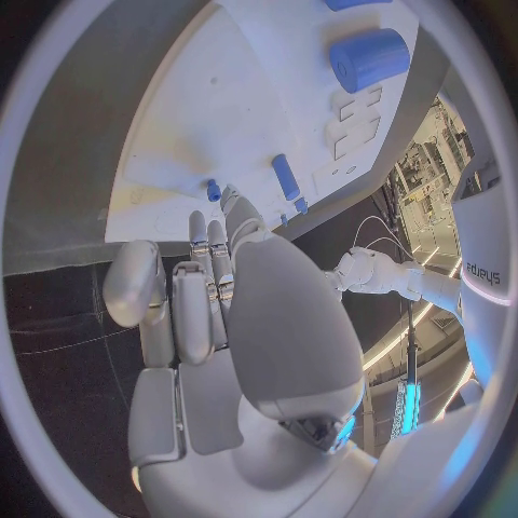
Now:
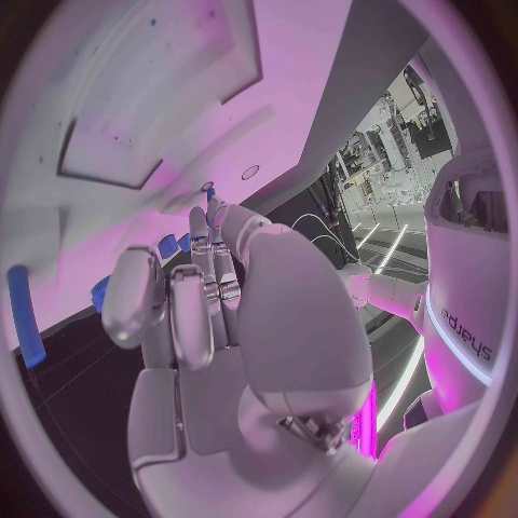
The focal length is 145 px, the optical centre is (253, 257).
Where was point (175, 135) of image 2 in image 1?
[351, 148]
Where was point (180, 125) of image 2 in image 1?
[353, 146]
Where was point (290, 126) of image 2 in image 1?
[371, 148]
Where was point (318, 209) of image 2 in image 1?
[380, 215]
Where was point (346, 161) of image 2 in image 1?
[406, 175]
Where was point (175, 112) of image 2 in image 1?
[355, 142]
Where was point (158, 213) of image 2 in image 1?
[312, 178]
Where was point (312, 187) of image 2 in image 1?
[375, 195]
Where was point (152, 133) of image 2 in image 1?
[349, 145]
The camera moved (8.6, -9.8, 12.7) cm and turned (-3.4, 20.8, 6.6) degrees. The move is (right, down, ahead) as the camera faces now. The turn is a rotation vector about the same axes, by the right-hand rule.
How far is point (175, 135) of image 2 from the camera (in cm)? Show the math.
Same point in image 1: (351, 148)
Lens distortion: too large to triangulate
Depth ≈ 4.4 cm
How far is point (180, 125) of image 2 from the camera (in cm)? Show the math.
Same point in image 1: (353, 146)
Lens distortion: too large to triangulate
Depth ≈ 4.2 cm
